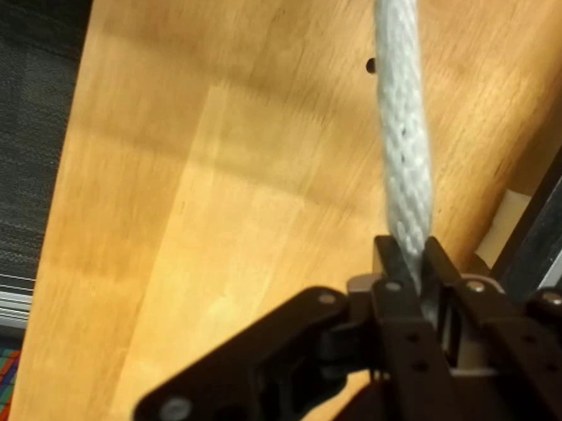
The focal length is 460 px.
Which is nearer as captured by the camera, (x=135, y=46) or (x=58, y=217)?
(x=135, y=46)

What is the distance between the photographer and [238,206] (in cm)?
30.3

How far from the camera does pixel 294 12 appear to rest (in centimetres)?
25.6

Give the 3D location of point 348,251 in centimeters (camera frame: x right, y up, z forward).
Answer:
(4.8, -2.8, 32.1)

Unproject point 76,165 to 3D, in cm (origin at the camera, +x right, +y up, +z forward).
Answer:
(-11.9, 2.6, 28.6)

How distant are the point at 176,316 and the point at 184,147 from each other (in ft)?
0.41

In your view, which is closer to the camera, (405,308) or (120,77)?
(405,308)

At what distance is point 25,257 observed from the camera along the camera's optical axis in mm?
1143

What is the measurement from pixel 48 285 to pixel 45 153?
32.13 inches

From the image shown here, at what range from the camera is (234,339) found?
0.344ft

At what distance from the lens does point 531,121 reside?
11.28 inches

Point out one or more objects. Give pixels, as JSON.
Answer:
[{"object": "rope", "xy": [404, 121]}]

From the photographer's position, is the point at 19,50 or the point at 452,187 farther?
the point at 19,50

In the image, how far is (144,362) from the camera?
0.35m

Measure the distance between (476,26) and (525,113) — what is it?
65 millimetres

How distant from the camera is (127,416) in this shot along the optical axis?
0.37 meters

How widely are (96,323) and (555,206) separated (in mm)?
305

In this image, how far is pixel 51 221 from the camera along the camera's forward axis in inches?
11.84
